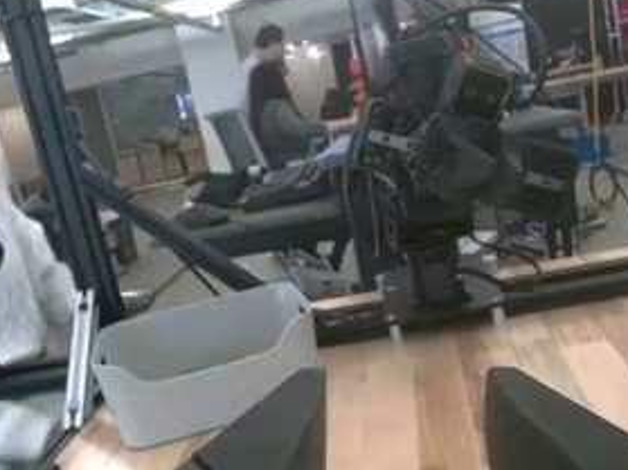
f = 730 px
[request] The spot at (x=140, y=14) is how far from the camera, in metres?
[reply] 4.796 metres
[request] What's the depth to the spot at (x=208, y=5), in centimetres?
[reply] 481.9 centimetres
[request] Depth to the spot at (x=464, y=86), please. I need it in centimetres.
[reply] 59.7 centimetres
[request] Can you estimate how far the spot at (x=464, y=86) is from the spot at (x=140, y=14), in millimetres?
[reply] 4562 millimetres
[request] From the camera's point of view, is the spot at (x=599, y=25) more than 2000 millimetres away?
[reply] yes
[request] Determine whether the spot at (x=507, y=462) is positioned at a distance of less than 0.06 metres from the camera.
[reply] no
